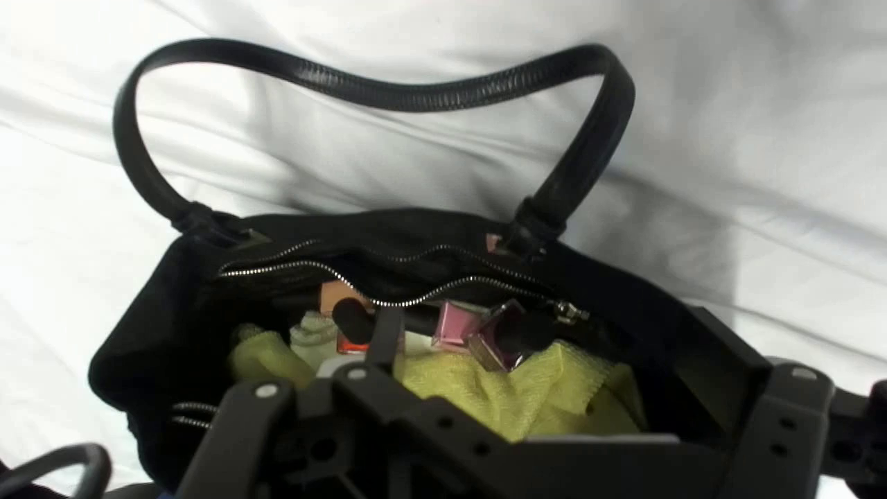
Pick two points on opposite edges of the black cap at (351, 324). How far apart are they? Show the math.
True size ≈ 2.0 cm
Opposite edges: (342, 335), (366, 309)
Size in pixels = sqrt((366 - 342)^2 + (335 - 309)^2) = 35 px
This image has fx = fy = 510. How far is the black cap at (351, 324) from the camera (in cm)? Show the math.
Distance = focal length * true size / size in pixels = 510 * 2.0 / 35 = 29.1 cm
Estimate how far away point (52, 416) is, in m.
0.54
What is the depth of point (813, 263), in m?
0.27
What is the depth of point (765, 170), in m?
0.25
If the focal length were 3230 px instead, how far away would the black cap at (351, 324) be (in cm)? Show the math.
Distance = focal length * true size / size in pixels = 3230 * 2.0 / 35 = 184.6 cm
